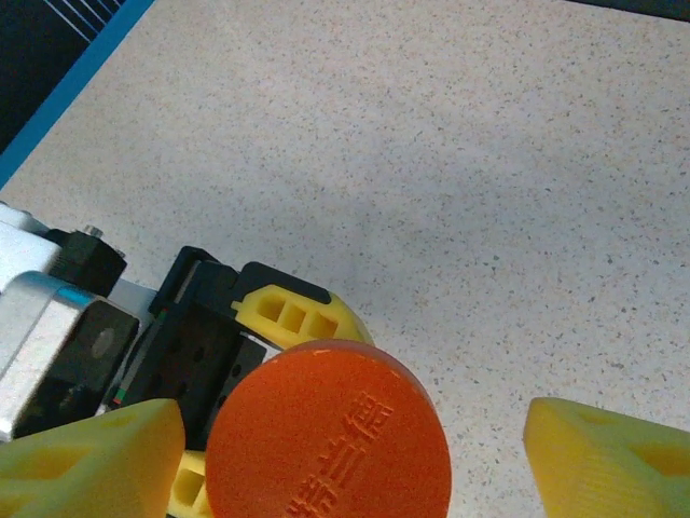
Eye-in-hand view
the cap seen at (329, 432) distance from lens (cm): 8.3
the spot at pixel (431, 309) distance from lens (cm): 33.1
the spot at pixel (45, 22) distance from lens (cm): 58.7
